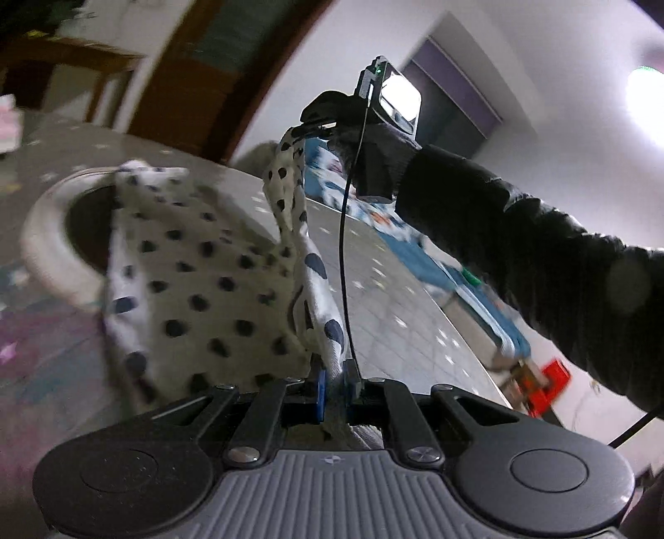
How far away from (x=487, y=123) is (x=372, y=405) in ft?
14.57

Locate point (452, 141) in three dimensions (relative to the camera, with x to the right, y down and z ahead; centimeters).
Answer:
(150.7, -191.7, 342.7)

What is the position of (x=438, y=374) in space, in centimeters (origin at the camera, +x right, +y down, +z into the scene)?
(16.0, 13.0, 44.7)

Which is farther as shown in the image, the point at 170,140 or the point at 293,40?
the point at 170,140

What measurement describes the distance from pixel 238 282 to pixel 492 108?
428.9 cm

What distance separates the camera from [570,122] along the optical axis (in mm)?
2339

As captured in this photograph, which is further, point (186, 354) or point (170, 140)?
point (170, 140)

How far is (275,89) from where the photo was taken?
6.278 ft

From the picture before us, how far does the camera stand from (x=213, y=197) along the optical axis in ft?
1.60

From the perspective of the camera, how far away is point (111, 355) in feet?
0.60

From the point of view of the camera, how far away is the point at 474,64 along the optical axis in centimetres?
248.4

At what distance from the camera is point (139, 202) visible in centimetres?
33.4

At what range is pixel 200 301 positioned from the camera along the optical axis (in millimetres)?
285

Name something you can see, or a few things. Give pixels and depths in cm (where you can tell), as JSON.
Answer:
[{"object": "black cable", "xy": [341, 249]}, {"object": "grey star-patterned mattress", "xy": [394, 299], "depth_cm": 58.2}]

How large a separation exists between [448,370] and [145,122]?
2.60 metres

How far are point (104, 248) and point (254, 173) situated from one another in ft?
6.83

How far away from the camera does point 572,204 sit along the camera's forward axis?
2.46 m

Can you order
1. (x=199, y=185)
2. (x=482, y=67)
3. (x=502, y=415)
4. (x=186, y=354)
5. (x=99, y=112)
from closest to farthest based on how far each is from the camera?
(x=502, y=415) < (x=186, y=354) < (x=199, y=185) < (x=99, y=112) < (x=482, y=67)
